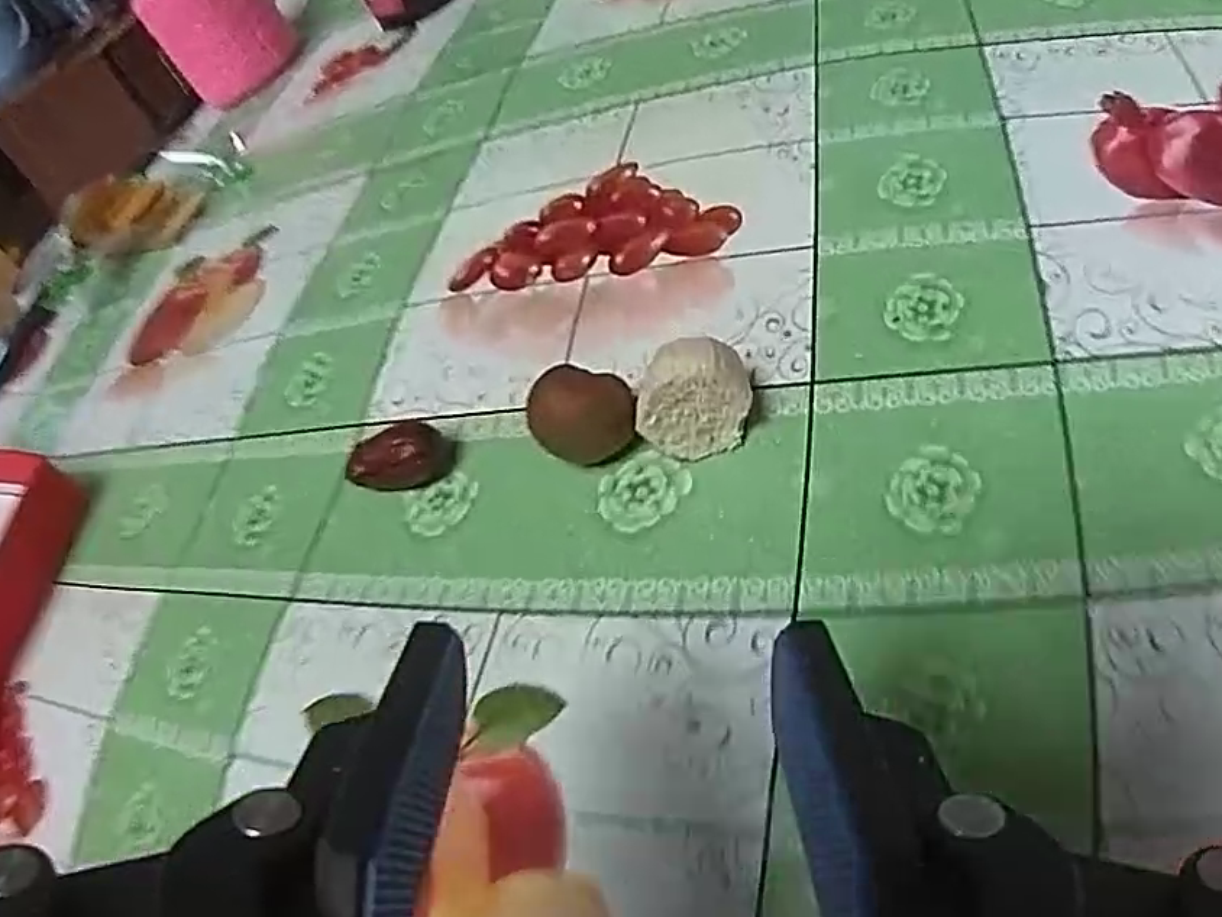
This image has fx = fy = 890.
**Question:** Give the date's coordinates in the camera frame, in centimetres, with axes x right, y down, z forward.
**Answer:** (-5.5, 0.9, 22.7)

**Question:** What translation vector, in centimetres, points from the camera to the pale chunk? Axes: x right, y down, z forward.
**Answer:** (1.7, -0.6, 19.5)

